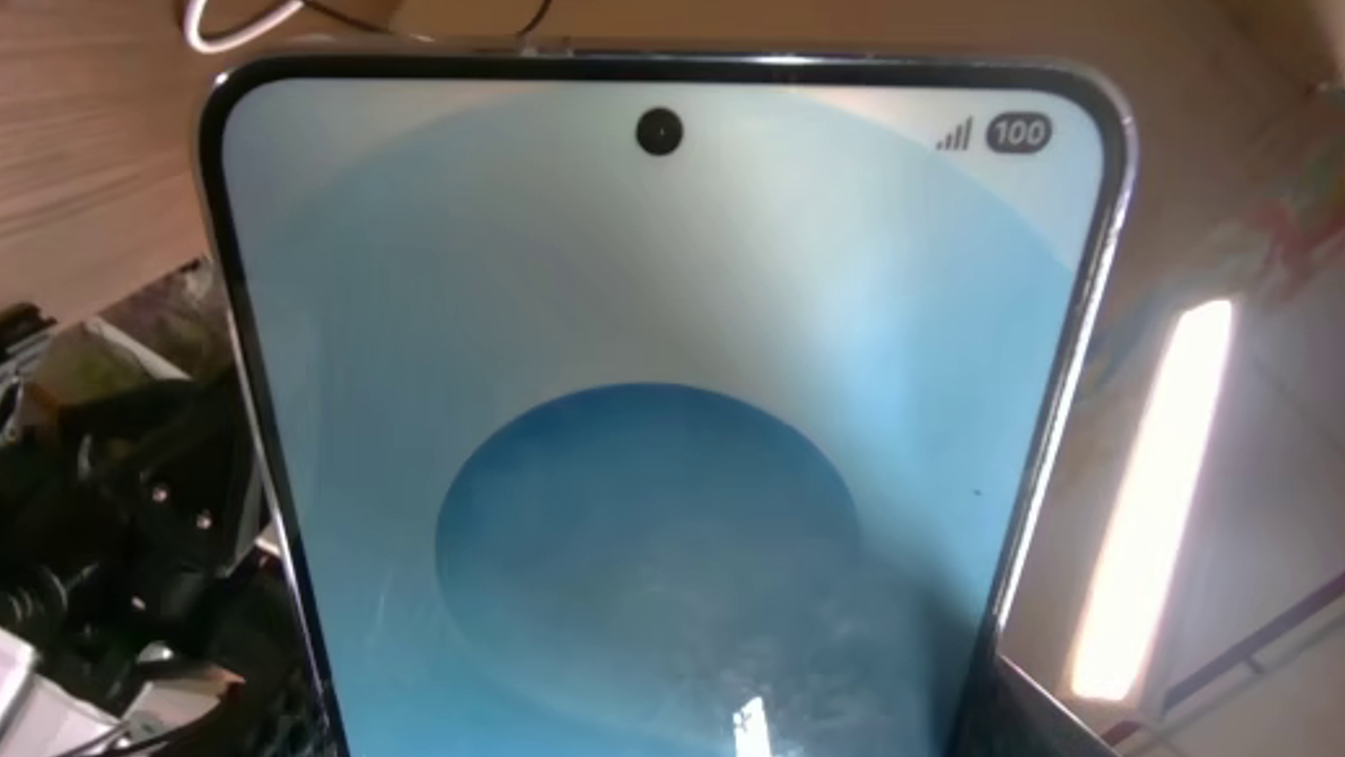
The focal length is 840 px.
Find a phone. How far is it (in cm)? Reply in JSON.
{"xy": [664, 299], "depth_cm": 6.8}
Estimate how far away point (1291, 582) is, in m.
2.06
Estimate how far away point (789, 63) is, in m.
0.06
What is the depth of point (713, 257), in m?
0.07
